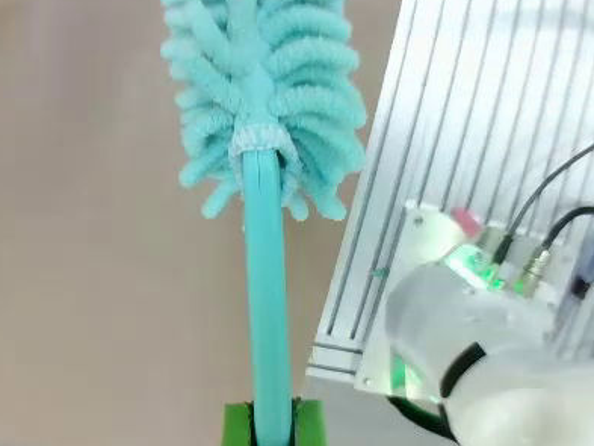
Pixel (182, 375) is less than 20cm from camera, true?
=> no
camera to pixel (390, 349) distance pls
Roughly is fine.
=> I'd say 65cm.
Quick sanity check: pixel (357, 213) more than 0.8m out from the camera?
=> no
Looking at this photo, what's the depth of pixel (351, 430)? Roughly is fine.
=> The camera is 157cm from pixel (351, 430).
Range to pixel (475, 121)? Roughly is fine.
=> I'd say 60cm.
